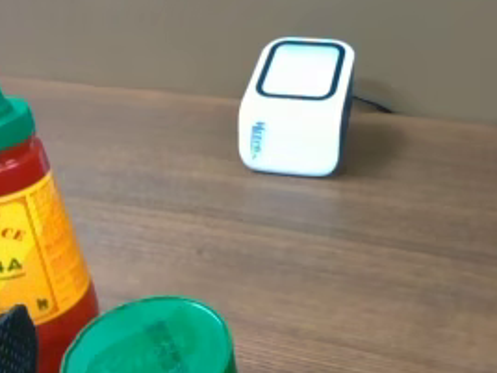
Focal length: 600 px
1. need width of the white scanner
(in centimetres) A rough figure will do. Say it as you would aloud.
nine centimetres
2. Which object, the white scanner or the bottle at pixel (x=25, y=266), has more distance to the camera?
the white scanner
